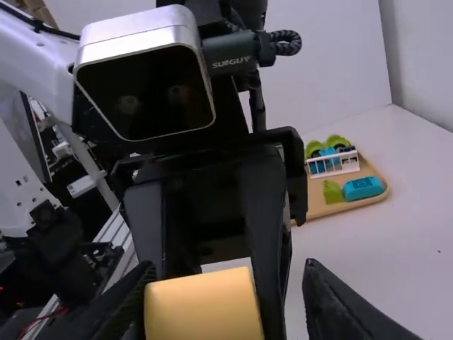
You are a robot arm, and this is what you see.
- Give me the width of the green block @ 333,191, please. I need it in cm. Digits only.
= 3.3
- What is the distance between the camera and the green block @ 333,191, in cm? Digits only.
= 48.1
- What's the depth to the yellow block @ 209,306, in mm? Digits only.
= 76
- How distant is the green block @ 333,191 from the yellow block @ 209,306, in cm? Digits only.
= 44.7
